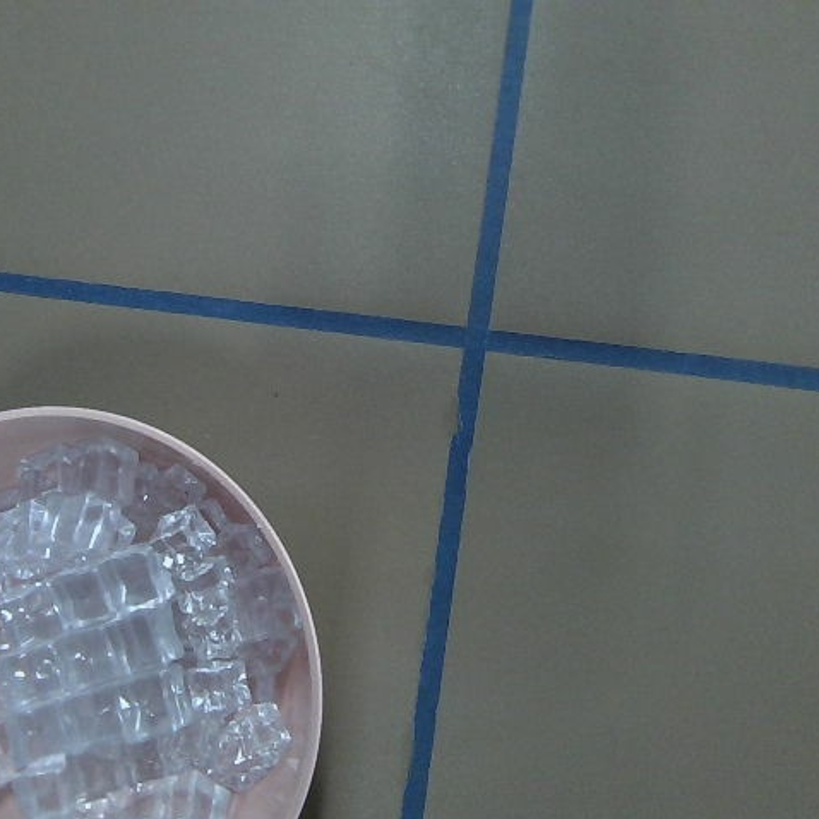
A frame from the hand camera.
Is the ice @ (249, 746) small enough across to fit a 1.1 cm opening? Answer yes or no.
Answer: no
